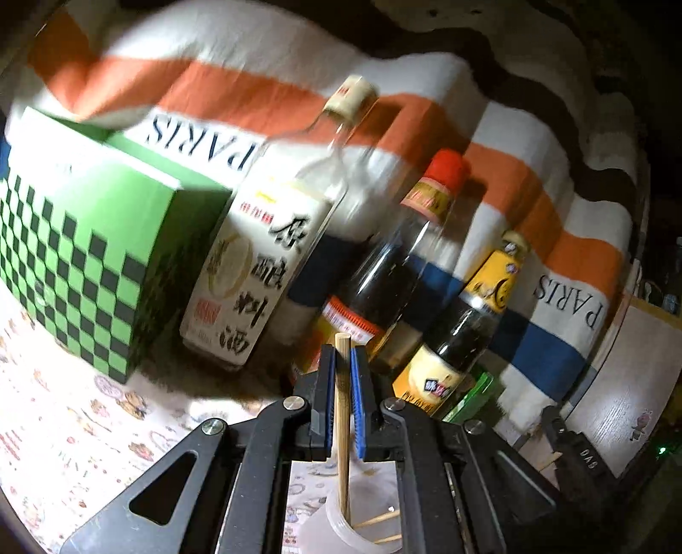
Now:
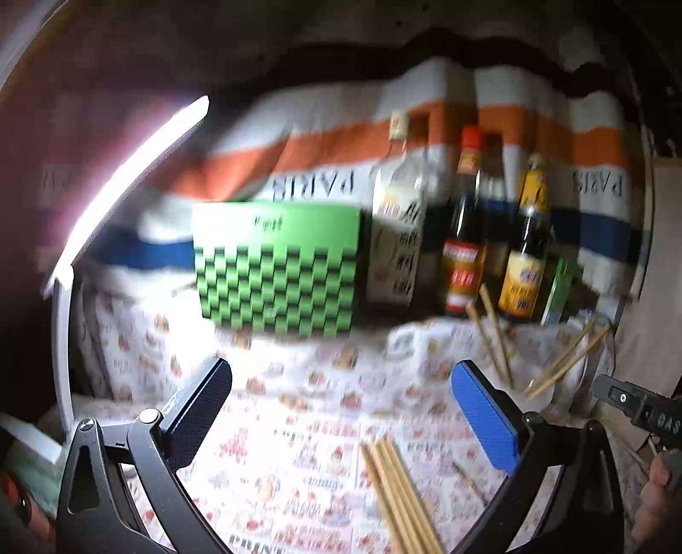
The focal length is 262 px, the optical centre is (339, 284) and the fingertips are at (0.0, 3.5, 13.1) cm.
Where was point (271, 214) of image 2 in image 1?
[69, 154]
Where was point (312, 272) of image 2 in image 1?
[83, 269]
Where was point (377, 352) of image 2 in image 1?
[171, 417]
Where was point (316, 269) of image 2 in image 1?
[88, 268]
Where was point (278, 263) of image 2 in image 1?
[53, 234]
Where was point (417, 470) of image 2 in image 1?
out of view
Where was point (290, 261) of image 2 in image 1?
[64, 239]
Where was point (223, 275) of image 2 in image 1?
[12, 221]
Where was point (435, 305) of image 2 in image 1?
[285, 382]
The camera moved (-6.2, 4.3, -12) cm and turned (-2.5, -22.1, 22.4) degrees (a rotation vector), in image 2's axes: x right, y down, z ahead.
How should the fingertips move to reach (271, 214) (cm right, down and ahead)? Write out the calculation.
In image 1: (69, 154)
Lens distortion: too large to triangulate
Depth ≈ 23.8 cm
Right of the camera ≈ -6.5 cm
Down from the camera ≈ -6.7 cm
Offset = (right, down, depth) − fingertips = (-6.5, -6.7, 23.8) − (0.0, 3.5, 13.1) = (-6.5, -10.2, 10.7) cm
Between the fingers? no
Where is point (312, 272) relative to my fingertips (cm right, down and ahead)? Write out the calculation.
In image 1: (83, 269)
Lens distortion: too large to triangulate
Depth ≈ 25.7 cm
Right of the camera = (x − centre x) × depth ÷ focal length = (312 − 339) × 25.7 ÷ 262 = -2.6 cm
Down from the camera = (y − centre y) × depth ÷ focal length = (272 − 284) × 25.7 ÷ 262 = -1.2 cm
Offset = (right, down, depth) − fingertips = (-2.6, -1.2, 25.7) − (0.0, 3.5, 13.1) = (-2.6, -4.7, 12.6) cm
Between the fingers? no
